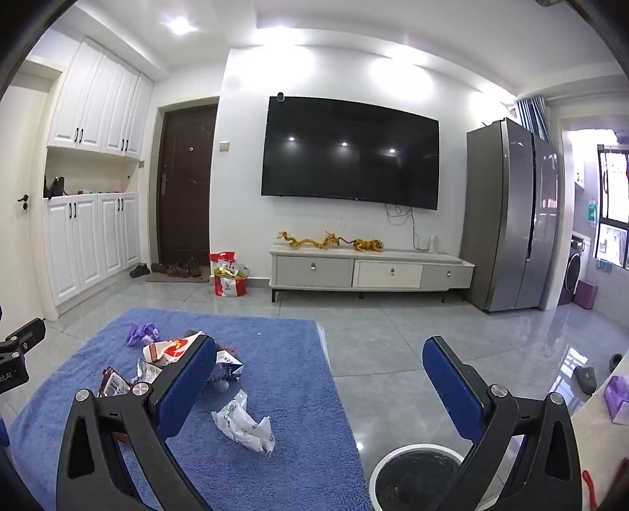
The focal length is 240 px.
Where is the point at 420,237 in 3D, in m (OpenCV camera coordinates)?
(0.929, -0.284, 2.102)

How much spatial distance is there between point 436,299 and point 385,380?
1.312 meters

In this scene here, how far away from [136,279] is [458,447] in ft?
9.652

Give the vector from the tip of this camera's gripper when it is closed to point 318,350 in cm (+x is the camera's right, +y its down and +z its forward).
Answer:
(-0.4, 13.5, 35.4)

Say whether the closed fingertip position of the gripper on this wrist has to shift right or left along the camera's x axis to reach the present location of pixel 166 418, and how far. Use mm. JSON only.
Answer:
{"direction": "left", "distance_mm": 54}

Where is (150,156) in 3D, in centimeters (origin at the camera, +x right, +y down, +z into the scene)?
(-195.2, -128.4, 207.5)

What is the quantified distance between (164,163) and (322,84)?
6.718 ft

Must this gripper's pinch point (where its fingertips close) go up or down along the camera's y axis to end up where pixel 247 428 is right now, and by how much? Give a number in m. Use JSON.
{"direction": "down", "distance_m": 0.155}

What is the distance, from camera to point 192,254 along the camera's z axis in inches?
101.50

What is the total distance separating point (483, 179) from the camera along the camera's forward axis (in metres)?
1.736

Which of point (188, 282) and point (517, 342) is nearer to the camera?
point (517, 342)

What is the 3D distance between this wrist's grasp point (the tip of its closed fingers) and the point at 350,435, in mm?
249

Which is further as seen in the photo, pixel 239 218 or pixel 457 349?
pixel 239 218

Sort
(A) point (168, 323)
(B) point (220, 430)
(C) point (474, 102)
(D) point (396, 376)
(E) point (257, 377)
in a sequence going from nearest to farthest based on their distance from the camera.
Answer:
(B) point (220, 430) → (E) point (257, 377) → (A) point (168, 323) → (D) point (396, 376) → (C) point (474, 102)

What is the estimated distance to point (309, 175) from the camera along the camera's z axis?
184.5 centimetres

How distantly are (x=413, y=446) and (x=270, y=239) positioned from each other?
1844 millimetres

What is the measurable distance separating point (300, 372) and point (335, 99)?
205.8cm

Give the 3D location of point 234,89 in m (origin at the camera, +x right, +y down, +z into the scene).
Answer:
(-0.761, -1.605, 1.646)

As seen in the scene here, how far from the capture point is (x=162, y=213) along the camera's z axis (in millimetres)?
2460

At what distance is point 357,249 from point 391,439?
148.6 cm

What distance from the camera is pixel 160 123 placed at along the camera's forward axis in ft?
6.769

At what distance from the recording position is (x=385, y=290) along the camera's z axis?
191.3 centimetres

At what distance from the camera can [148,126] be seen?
1.956 meters

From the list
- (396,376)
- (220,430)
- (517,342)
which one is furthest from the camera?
(517,342)

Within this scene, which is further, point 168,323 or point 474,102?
point 474,102

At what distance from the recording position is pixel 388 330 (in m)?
1.494

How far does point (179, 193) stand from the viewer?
2.422 metres
